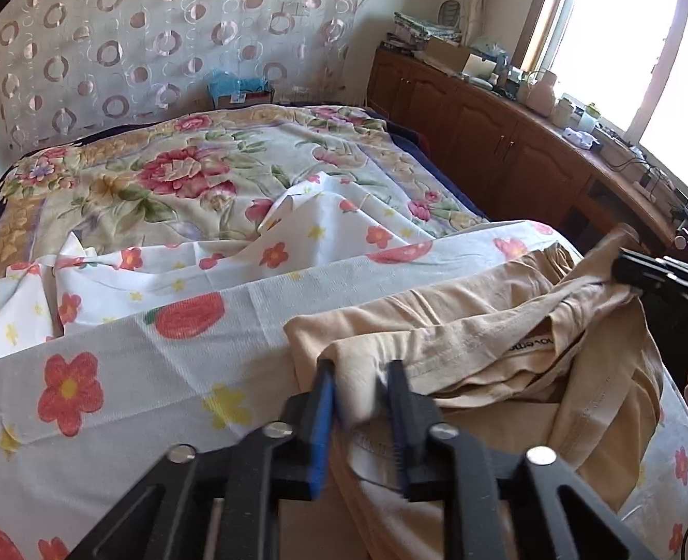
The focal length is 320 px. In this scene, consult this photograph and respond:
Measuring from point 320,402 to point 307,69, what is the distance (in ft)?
6.403

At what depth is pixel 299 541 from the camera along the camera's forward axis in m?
0.106

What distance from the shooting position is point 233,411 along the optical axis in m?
0.145

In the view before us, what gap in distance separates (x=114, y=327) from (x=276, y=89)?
1835 millimetres

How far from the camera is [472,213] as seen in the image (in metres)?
0.825

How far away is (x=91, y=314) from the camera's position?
35.4cm

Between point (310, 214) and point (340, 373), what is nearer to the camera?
point (340, 373)

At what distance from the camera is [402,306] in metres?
0.188

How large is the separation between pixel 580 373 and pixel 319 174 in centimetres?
70.1

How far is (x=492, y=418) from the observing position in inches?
5.50

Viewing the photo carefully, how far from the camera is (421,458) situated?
2.68 inches

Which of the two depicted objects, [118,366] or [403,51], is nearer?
[118,366]

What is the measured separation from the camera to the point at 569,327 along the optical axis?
13.0 cm

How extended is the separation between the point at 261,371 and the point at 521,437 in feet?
0.460

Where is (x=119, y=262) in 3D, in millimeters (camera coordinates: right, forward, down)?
(-373, 437, -32)

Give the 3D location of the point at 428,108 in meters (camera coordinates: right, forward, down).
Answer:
(0.430, 1.482, -0.912)

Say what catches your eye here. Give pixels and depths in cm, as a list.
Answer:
- beige garment (499, 354): 13.6 cm
- flowered bed (111, 359): 14.8 cm

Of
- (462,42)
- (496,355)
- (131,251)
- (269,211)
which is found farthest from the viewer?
(462,42)
